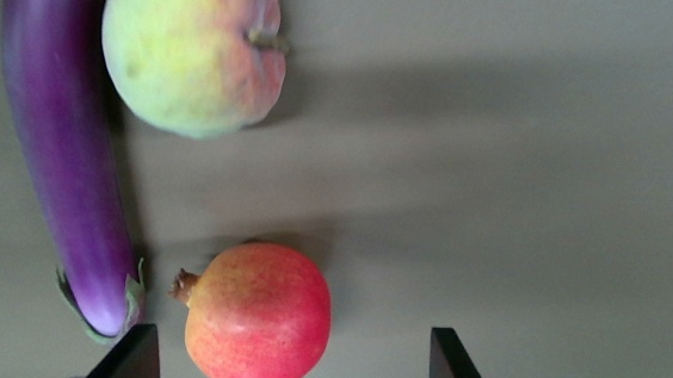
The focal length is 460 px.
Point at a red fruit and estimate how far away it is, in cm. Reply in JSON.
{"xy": [258, 326], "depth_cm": 21.5}
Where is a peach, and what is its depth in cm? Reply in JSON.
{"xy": [195, 49], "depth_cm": 16.8}
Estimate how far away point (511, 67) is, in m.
0.240
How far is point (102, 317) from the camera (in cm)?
24.9
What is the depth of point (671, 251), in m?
0.280
